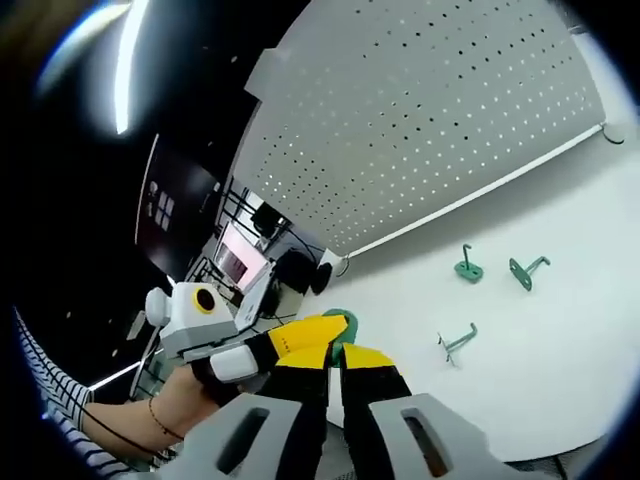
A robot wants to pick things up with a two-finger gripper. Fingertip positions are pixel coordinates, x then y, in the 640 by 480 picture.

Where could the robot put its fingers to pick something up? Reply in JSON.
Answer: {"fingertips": [[459, 281], [479, 245]]}

